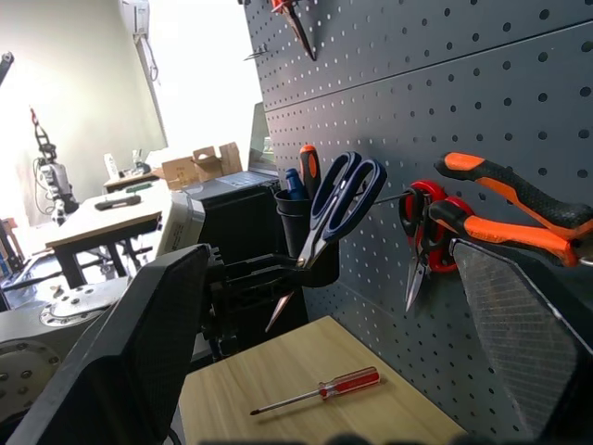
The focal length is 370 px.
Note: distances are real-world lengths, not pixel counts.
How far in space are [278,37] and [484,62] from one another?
374 mm

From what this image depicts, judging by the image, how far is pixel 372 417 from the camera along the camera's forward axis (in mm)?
438

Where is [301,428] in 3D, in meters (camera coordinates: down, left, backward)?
(0.251, -0.011, -0.444)

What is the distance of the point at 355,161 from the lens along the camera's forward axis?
300 mm

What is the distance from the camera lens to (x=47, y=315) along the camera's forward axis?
0.800ft

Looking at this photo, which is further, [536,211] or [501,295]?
[536,211]

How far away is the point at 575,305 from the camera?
66mm

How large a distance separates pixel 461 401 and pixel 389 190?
0.242 m

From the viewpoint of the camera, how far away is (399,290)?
0.437 m

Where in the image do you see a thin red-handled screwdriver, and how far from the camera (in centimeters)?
(355,381), 48.7 centimeters

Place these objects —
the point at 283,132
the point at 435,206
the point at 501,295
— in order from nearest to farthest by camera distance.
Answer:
the point at 501,295, the point at 435,206, the point at 283,132

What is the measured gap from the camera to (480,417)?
1.211 feet

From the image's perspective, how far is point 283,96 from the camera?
0.595 meters

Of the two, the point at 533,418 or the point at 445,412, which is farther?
the point at 445,412

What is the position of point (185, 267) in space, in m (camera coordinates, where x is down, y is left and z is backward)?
(0.010, 0.026, -0.088)

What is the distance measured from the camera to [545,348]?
67mm

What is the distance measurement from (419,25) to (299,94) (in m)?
0.259
